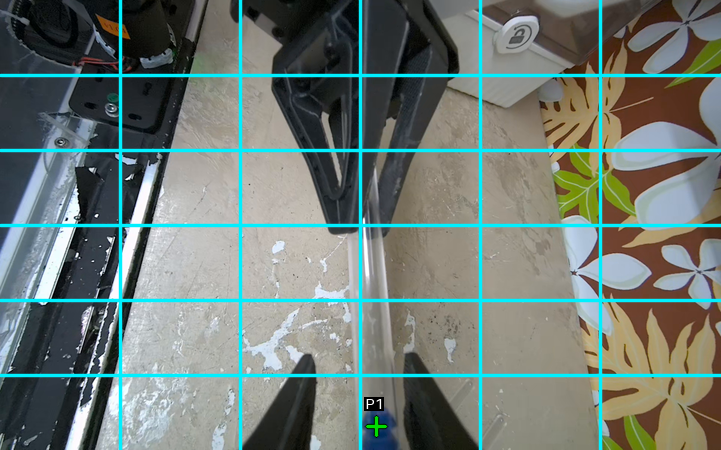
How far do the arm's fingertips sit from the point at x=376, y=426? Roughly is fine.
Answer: Approx. 2 centimeters.
